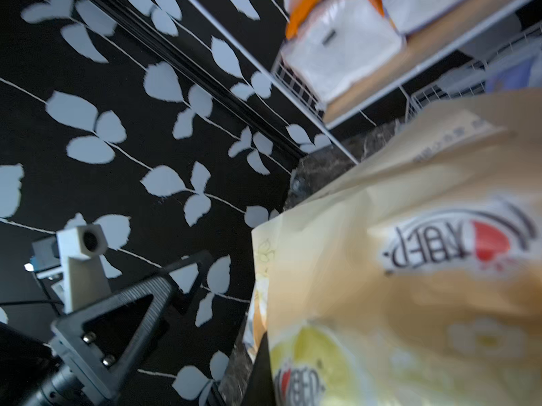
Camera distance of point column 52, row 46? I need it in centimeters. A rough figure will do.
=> ~53 centimeters
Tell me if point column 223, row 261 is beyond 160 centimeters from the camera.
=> no
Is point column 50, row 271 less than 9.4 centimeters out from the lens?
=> no
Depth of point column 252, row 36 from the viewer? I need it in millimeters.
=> ~514 millimeters
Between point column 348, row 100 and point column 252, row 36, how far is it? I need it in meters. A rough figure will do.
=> ~0.40 meters
